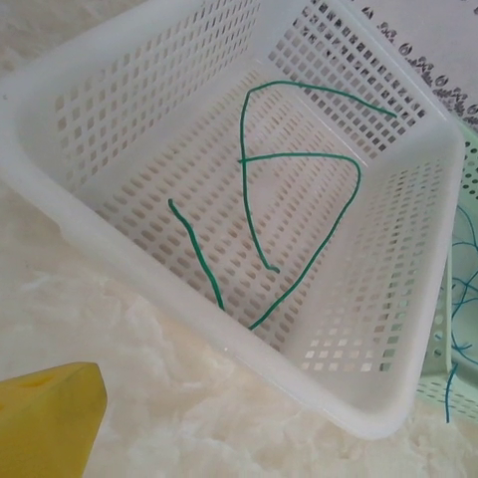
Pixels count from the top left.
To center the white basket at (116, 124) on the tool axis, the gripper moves 12 centimetres left and 3 centimetres up.
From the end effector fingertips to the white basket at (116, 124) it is 23 centimetres.
